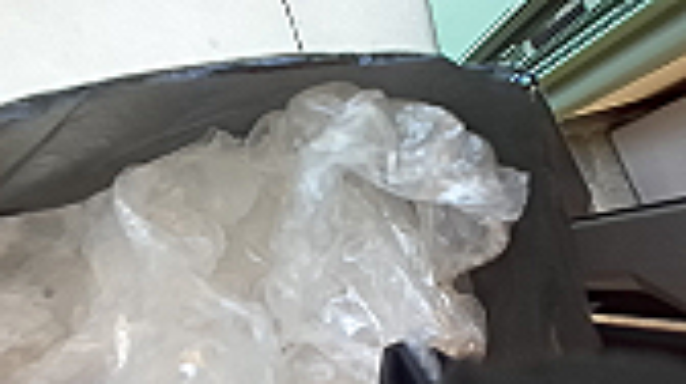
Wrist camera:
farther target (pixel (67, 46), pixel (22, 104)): Pixel (67, 46).
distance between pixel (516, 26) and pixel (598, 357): 847 millimetres.
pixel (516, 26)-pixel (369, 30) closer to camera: Pixel (516, 26).
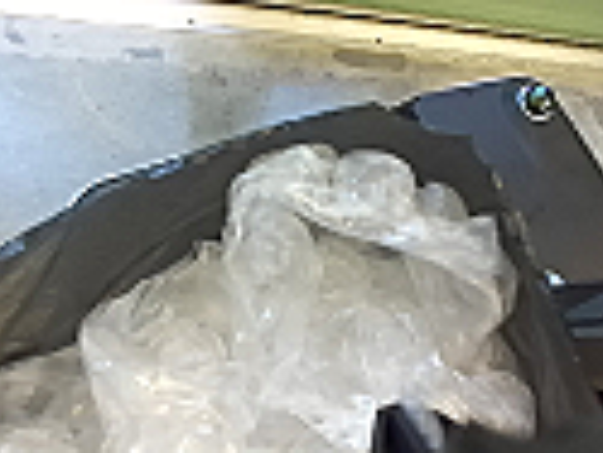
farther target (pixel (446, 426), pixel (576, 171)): Pixel (576, 171).
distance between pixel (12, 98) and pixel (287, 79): 447 millimetres.
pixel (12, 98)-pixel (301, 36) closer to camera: Pixel (12, 98).
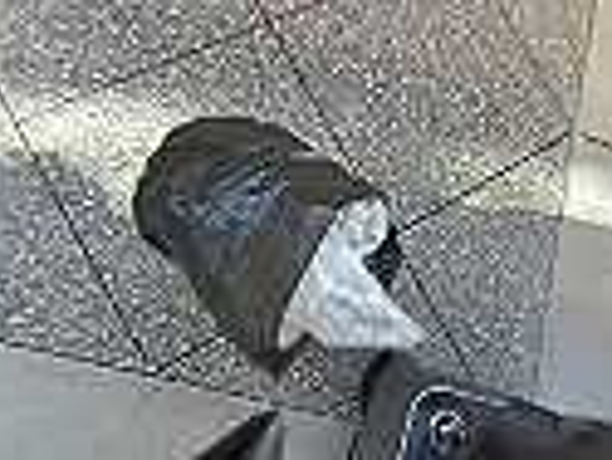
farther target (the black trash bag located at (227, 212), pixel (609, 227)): Pixel (609, 227).
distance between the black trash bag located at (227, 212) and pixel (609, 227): 1022 millimetres.
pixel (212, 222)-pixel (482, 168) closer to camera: Pixel (212, 222).
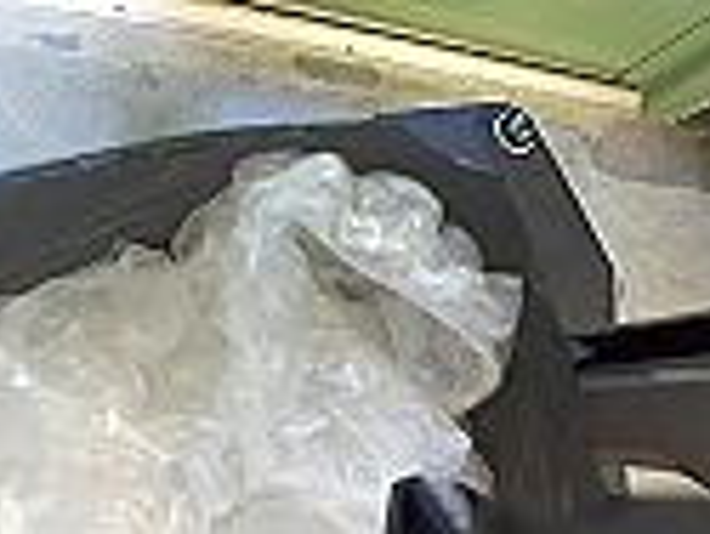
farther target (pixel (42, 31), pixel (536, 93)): Pixel (536, 93).
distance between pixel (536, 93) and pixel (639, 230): 369 millimetres.
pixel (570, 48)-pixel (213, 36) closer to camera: Pixel (213, 36).
